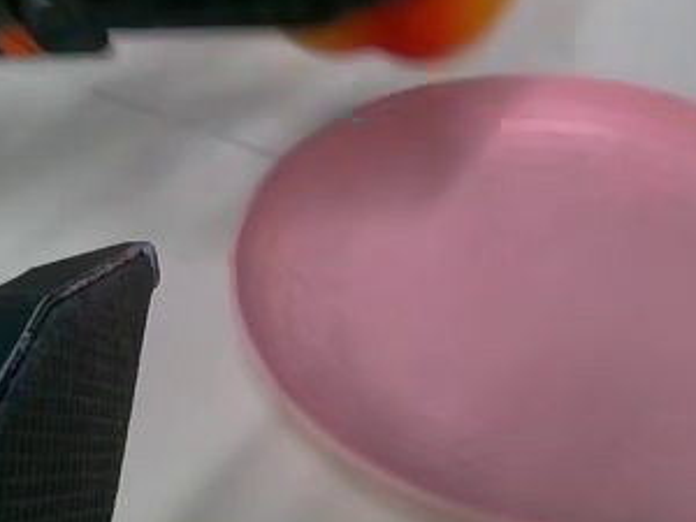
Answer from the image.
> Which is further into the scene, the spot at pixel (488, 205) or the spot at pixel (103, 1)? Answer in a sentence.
The spot at pixel (488, 205) is further away.
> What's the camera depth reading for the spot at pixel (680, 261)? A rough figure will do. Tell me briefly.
Somewhere near 12 inches.
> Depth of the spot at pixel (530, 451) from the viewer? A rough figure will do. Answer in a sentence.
It's 9 inches away.
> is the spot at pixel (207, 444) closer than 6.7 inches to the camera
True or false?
false
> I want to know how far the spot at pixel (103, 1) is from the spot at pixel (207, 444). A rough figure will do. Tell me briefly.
Somewhere around 5 inches.
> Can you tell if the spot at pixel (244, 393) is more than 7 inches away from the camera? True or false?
true
